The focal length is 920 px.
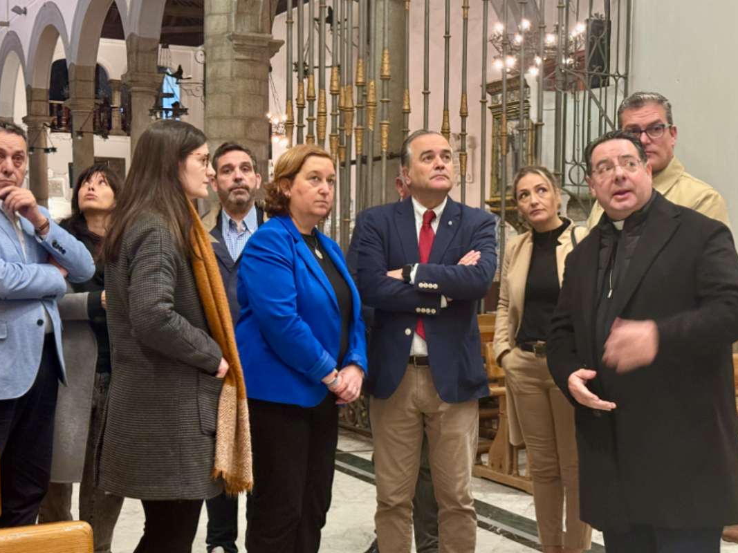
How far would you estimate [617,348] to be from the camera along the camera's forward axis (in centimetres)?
210

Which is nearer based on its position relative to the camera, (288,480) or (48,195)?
(288,480)

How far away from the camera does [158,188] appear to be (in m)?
2.38

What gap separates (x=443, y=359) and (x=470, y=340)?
13 centimetres

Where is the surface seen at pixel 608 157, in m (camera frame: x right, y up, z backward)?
(0.59, 0.29, -2.26)

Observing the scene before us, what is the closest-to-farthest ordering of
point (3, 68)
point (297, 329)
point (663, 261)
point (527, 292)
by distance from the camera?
point (663, 261)
point (297, 329)
point (527, 292)
point (3, 68)

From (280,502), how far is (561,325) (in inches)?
37.2

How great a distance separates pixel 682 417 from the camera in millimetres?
2092

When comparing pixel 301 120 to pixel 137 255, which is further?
pixel 301 120

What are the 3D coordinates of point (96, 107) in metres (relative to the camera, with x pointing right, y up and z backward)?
(-5.80, 3.60, -19.44)

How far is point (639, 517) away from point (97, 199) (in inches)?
81.6

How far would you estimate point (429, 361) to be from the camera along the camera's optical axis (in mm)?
2924

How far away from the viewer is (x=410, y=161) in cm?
302

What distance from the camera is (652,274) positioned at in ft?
7.06

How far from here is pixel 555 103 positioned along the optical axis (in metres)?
6.25

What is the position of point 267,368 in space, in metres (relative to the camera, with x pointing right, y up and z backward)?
(-0.29, -0.26, -2.65)

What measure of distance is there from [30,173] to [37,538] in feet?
58.0

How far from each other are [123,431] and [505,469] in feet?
9.43

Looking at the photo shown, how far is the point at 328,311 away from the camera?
2711 mm

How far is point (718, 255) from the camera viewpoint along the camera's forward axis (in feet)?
6.90

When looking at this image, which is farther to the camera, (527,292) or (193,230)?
(527,292)

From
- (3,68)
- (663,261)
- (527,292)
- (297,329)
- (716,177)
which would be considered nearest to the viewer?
(663,261)

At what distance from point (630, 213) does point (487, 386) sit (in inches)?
36.8
